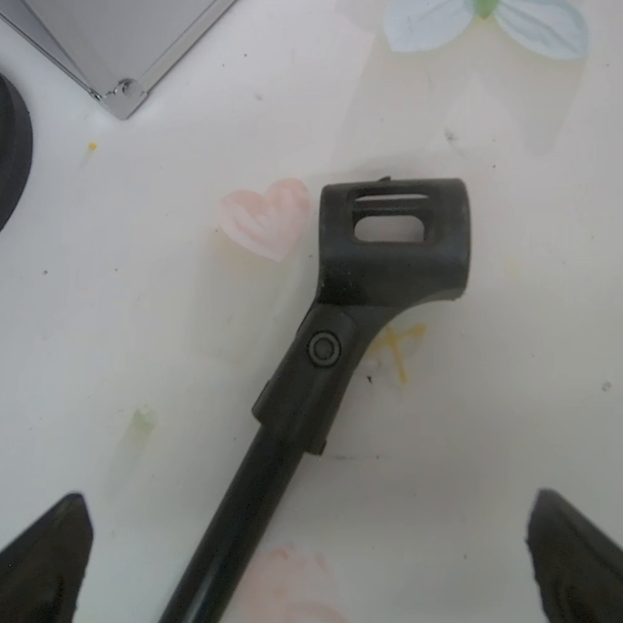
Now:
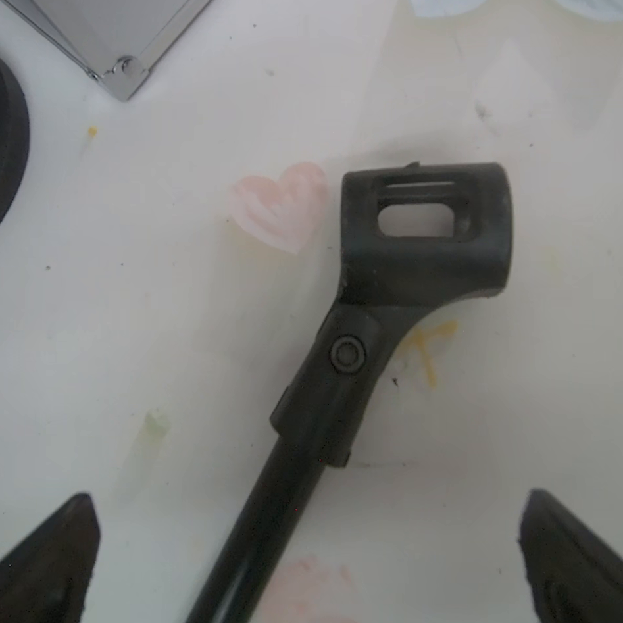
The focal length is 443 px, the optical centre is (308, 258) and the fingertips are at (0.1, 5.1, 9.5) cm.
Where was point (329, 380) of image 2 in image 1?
[307, 373]
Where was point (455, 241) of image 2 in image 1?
[421, 246]
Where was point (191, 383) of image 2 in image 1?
[179, 381]
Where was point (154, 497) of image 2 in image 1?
[141, 491]
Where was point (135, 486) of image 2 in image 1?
[122, 480]
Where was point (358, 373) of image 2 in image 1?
[334, 366]
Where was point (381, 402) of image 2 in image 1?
[356, 397]
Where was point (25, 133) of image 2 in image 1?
[28, 147]
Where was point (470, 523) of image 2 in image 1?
[444, 515]
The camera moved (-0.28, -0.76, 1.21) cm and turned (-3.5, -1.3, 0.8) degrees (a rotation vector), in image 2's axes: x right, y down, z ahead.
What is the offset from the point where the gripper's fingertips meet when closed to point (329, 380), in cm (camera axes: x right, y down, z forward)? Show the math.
Match in image 1: (307, 373)
Lens distortion: small
Corrected for the turn = (307, 373) rotated by (3.5, 1.3, -0.8) degrees = (318, 344)
Shift in y = 344 - 380 = -36 px
Pixels from centre = 344 - 258 = 86 px
Depth = (focal length × move down - pixels from centre × move ahead) / shift = (443 × (-0.76) - 86 × 1.21) / (-36) = (-336.68 - 104.06) / (-36) = -440.74 / (-36) = 12.2 cm
Right of the camera ≈ 0.6 cm
Down from the camera ≈ 3.1 cm
From the fingertips = (right, down, depth) - fingertips = (0.6, 3.1, 12.2) - (0.1, 5.1, 9.5) = (0.5, -2.0, 2.7) cm
Would the fingertips close on that exact spot? no
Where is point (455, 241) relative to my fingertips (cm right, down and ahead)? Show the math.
Match in image 1: (421, 246)
Lens distortion: small
Corrected for the turn = (421, 246) rotated by (3.5, 1.3, -0.8) degrees = (432, 217)
Shift in y = 217 - 241 = -24 px
Pixels from centre = 217 - 258 = -41 px
Depth = (focal length × move down - pixels from centre × move ahead) / shift = (443 × (-0.76) - (-41) × 1.21) / (-24) = (-336.68 - (-49.61)) / (-24) = -287.07 / (-24) = 12.0 cm
Right of the camera = (x - centre x) × depth / focal length = (455 - 308) × 12.0 / 443 = 4.0 cm
Down from the camera = (y - centre y) × depth / focal length = (241 - 258) × 12.0 / 443 = -0.5 cm
From the fingertips = (right, down, depth) - fingertips = (4.0, -0.5, 12.0) - (0.1, 5.1, 9.5) = (3.9, -5.6, 2.5) cm
Would the fingertips close on that exact spot? no
